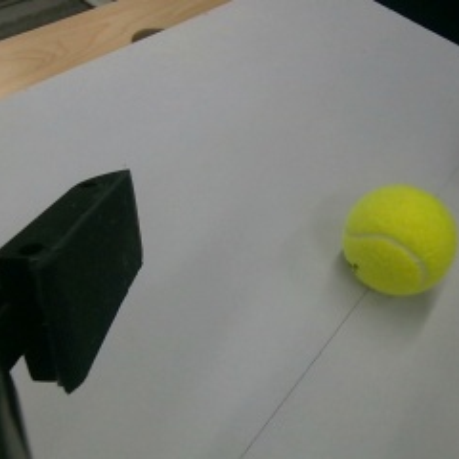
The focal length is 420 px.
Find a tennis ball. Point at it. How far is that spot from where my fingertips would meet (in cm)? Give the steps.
Where the fingertips would meet: at (297, 211), depth ≈ 10.8 cm
Tennis ball: at (398, 243), depth ≈ 22.5 cm
Ahead = object depth − fingertip depth = 22.5 − 10.8 = 11.7 cm
Right of the fingertips ≈ 6.0 cm
Down from the fingertips ≈ 1.2 cm
Total distance = √(ahead² + right² + down²) = √(11.7² + 6.0² + 1.2²) = 13.2 cm
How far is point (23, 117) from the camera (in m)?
0.309
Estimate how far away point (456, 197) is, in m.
0.334
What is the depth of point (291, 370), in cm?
22.9
